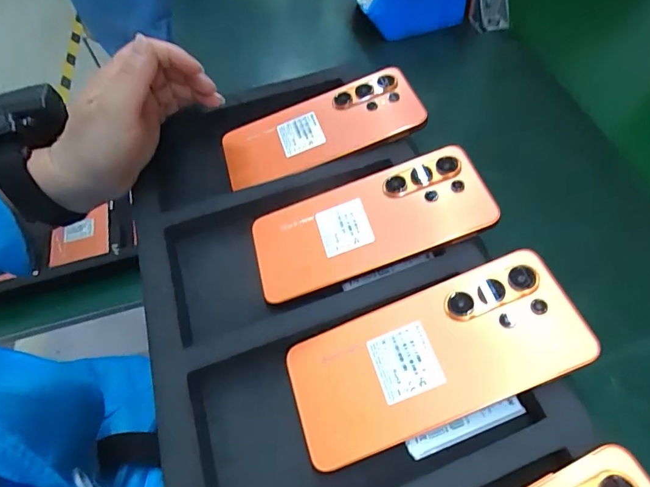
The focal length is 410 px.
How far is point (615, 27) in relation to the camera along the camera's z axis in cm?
109.4

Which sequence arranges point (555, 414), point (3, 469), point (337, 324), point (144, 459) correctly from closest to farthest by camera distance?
point (3, 469) < point (555, 414) < point (337, 324) < point (144, 459)

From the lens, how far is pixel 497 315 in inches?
9.17

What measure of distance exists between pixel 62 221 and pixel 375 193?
0.769ft

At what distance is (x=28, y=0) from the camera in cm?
102.1

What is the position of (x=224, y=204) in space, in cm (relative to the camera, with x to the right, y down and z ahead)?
(-7.4, -2.8, 32.6)

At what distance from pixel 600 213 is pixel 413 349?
0.688 feet

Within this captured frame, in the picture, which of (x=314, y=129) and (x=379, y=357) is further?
(x=314, y=129)

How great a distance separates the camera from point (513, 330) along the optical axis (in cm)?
22.6

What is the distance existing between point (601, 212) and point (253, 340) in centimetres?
28.8

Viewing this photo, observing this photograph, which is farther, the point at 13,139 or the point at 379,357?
the point at 13,139

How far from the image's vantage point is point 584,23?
42.47 inches

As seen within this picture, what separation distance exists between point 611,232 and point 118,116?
1.224ft

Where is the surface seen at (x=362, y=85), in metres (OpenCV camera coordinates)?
(0.035, -0.137, 0.368)

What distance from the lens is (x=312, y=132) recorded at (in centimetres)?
35.7

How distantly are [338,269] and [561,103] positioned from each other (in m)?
0.263

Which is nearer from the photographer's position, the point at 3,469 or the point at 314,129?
the point at 3,469

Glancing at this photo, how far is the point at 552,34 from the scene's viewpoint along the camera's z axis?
42.67 inches

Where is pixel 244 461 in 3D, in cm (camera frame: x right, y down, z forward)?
(-4.5, 12.7, 23.6)

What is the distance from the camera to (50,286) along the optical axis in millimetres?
598

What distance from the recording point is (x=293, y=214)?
31.9 cm

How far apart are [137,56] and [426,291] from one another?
0.247 metres

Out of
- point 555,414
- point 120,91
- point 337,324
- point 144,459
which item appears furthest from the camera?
point 144,459
